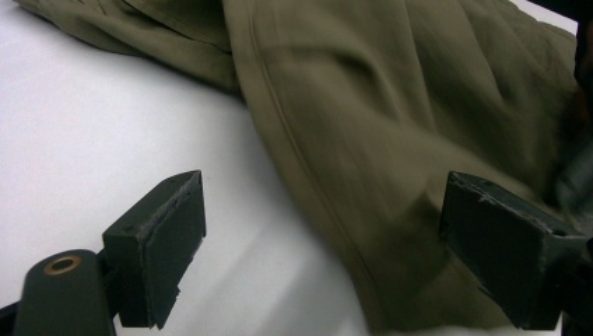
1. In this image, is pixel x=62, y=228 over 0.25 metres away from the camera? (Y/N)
N
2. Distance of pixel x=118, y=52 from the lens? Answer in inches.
7.4 inches
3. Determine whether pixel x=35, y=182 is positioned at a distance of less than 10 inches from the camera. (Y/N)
Y
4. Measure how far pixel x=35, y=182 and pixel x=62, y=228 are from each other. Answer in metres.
0.028 metres
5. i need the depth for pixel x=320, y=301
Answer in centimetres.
12.8 centimetres
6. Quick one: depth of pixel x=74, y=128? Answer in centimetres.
15.2 centimetres
